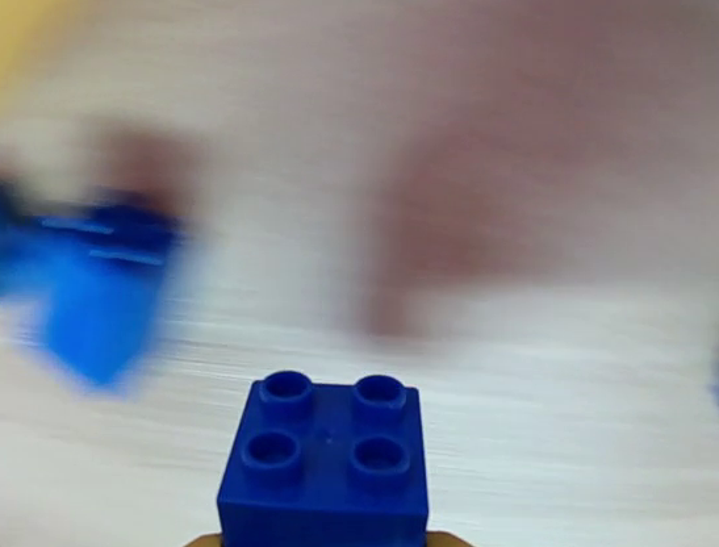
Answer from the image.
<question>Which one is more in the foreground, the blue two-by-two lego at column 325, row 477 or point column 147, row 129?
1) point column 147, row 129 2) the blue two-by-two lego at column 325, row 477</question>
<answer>2) the blue two-by-two lego at column 325, row 477</answer>
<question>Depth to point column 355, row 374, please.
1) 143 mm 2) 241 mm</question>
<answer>1) 143 mm</answer>
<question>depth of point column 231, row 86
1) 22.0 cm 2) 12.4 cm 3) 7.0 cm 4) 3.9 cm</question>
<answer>2) 12.4 cm</answer>
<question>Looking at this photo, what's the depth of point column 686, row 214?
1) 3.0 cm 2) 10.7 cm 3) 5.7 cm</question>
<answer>2) 10.7 cm</answer>
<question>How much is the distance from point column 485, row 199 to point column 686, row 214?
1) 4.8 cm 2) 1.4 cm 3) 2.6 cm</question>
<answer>1) 4.8 cm</answer>
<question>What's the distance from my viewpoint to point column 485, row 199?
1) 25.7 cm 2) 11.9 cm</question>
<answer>2) 11.9 cm</answer>
